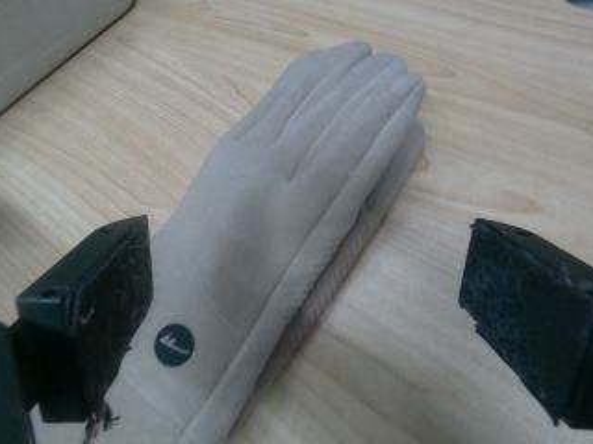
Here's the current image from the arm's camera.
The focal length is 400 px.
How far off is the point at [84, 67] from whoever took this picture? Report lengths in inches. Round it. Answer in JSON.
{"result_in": 11}
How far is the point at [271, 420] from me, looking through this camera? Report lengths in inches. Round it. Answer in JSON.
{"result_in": 6}
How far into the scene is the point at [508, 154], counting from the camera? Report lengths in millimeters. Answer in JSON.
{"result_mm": 200}
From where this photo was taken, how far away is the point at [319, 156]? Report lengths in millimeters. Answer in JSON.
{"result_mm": 178}
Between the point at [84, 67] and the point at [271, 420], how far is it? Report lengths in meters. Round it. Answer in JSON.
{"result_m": 0.28}
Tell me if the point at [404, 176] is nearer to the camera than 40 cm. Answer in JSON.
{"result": true}
